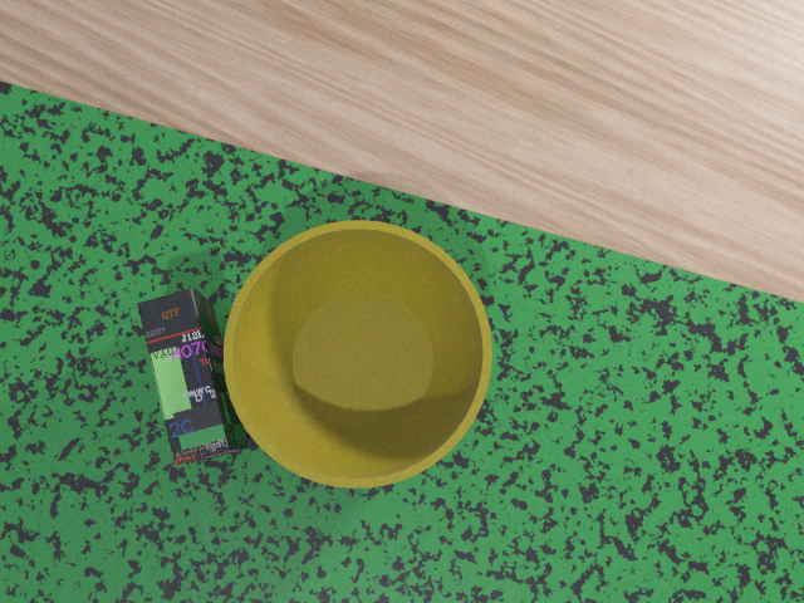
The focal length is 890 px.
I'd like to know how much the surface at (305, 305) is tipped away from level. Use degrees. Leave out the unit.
53

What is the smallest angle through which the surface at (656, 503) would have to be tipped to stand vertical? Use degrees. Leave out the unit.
90

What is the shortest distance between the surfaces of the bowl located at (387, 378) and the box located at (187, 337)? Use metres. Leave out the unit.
0.008

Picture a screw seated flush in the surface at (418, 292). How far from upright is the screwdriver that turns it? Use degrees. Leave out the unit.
57

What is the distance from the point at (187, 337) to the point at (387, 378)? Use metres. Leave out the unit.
0.086

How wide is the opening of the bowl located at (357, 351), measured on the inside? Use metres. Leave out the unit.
0.096

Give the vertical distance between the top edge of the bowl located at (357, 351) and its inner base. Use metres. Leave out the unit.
0.043

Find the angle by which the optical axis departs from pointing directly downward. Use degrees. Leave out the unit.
8

